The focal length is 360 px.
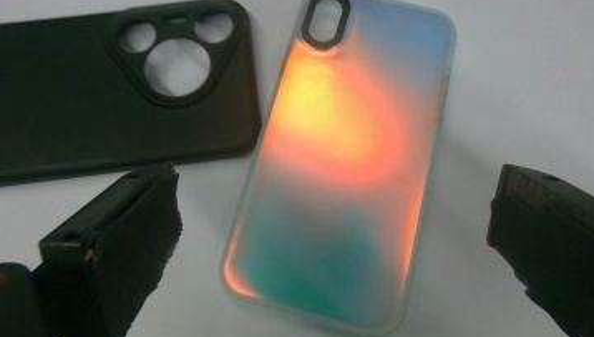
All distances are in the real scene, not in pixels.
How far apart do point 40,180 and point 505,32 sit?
0.226 m

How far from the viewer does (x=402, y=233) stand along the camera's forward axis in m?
0.152

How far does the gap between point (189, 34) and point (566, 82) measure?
179 millimetres

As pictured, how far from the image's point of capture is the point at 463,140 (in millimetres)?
164

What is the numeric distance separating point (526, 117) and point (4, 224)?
23.8cm

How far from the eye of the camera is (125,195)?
0.073 m

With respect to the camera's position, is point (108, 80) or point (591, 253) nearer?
point (591, 253)

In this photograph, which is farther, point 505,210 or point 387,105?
point 387,105

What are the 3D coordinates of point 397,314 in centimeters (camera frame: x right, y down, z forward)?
(4.1, 5.9, 14.7)

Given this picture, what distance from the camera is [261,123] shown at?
0.526ft

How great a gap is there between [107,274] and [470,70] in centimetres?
17.2

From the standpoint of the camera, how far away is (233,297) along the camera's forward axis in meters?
0.149

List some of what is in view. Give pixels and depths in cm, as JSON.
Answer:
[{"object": "black case", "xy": [70, 90], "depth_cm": 15.7}, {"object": "iridescent case", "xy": [344, 156], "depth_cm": 15.7}]

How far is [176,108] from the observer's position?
0.510 ft

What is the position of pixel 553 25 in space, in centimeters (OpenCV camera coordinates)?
(12.8, -7.1, 17.7)

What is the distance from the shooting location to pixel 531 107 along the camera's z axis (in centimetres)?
16.8

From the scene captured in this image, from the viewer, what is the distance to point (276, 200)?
0.155 metres

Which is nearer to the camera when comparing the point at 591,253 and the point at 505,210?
the point at 591,253
